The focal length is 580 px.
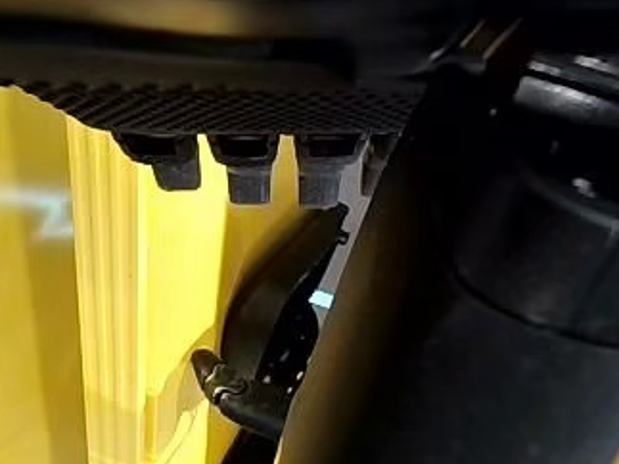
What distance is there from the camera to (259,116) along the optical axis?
4.21 inches

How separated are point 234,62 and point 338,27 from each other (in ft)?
0.049

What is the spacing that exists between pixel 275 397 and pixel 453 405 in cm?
35.6

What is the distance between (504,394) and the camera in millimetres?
85

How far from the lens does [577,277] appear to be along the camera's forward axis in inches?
2.94

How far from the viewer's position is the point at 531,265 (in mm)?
76

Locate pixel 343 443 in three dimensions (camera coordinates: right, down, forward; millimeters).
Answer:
(6, 37, 100)

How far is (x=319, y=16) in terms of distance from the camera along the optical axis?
0.065m

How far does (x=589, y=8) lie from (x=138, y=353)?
36.6cm

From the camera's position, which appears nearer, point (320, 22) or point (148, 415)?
point (320, 22)

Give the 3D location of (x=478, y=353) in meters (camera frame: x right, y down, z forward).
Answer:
(0.024, 0.018, 0.084)

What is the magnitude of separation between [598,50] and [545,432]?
53mm

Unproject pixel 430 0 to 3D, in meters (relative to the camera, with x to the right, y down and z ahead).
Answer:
(0.013, -0.025, 0.064)

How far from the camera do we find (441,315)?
0.084m

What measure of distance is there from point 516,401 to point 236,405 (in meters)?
0.368

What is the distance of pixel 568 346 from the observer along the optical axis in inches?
3.12

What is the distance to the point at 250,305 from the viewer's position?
499 millimetres

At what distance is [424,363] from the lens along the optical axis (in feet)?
0.287

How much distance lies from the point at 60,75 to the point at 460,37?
56mm
